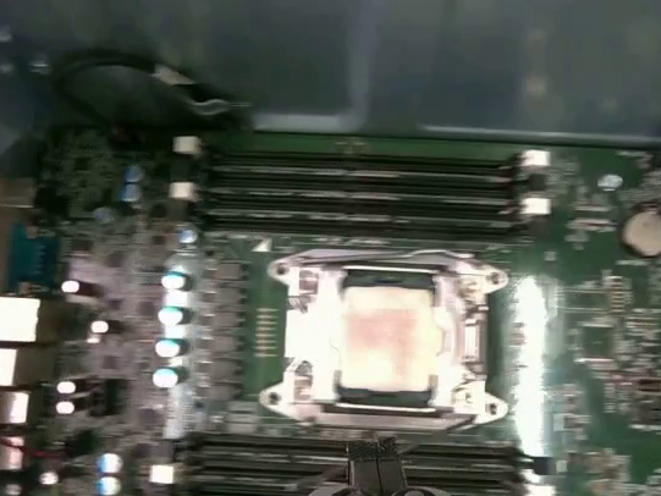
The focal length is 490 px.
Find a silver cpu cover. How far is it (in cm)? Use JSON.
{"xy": [385, 336], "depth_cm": 20.3}
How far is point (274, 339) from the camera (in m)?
0.210
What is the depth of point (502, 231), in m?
0.211
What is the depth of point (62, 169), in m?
0.220
